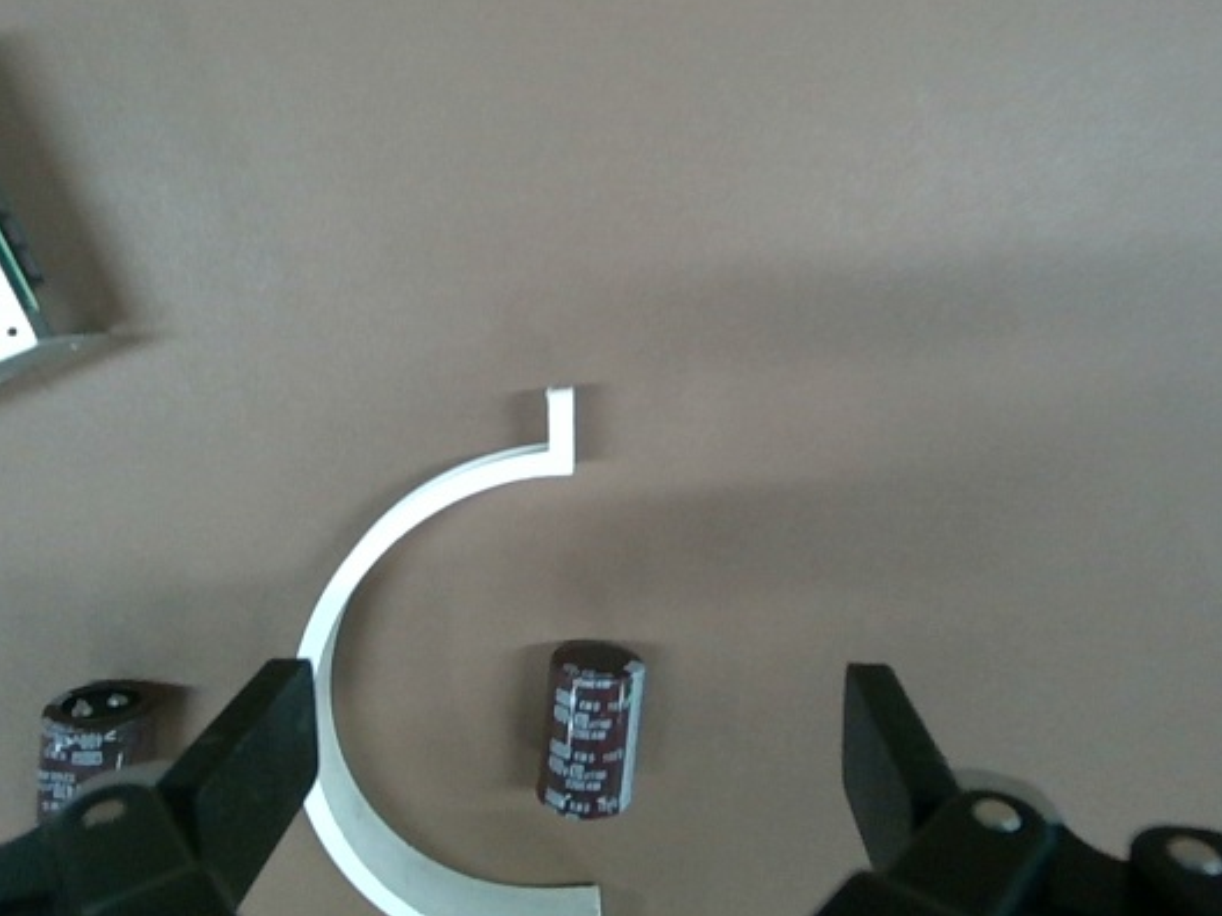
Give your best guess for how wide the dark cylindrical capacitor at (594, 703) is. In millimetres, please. It measures about 27 mm.
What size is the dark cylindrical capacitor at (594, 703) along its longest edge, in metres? About 0.051 m, I think.
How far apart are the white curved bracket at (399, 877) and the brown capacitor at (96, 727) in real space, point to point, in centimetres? My estimate is 10.3 cm.
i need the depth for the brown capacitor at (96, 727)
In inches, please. About 10.1 in.
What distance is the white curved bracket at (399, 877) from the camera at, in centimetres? Approximately 28.2 cm.
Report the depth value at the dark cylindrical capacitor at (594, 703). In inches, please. Looks like 10.7 in.
